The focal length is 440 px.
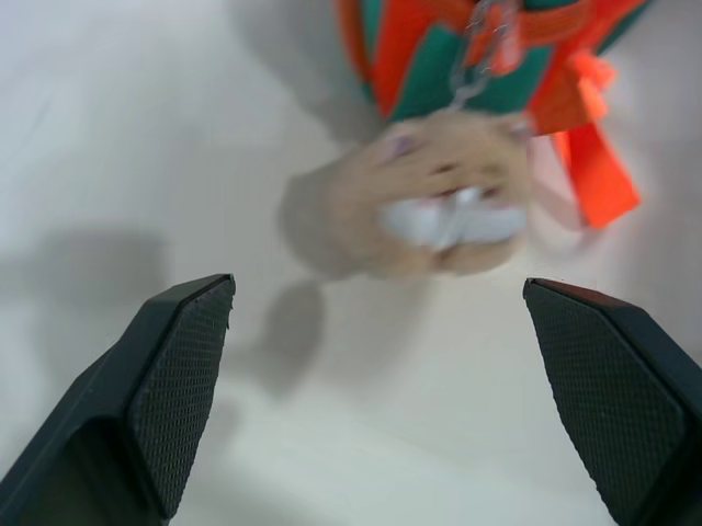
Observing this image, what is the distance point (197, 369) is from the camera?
0.267 feet

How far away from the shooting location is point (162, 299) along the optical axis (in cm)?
7.9

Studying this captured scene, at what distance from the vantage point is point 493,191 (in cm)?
14.6

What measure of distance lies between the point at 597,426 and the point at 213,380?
0.075 m

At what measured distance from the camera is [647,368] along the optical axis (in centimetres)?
6.4

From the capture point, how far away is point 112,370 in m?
0.063

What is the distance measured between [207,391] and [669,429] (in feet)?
0.261

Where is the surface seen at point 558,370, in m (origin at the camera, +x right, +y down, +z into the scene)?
(0.043, 0.022, 0.089)

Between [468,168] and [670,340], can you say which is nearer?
[670,340]

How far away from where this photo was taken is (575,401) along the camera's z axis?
0.269 ft

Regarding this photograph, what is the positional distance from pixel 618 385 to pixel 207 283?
0.080 m

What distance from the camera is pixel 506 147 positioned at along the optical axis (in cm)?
14.4

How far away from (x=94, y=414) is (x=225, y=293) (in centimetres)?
4.5

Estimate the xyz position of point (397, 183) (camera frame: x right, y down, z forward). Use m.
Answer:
(0.016, -0.028, 0.150)

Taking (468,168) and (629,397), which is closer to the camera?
(629,397)

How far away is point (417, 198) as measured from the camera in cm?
14.9

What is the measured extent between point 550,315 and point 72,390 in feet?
0.295

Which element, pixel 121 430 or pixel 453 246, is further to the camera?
pixel 453 246

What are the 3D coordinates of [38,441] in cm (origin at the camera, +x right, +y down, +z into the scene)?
(-4.1, 2.3, 5.6)

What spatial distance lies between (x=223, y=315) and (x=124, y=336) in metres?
0.030

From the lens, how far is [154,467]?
0.210 feet
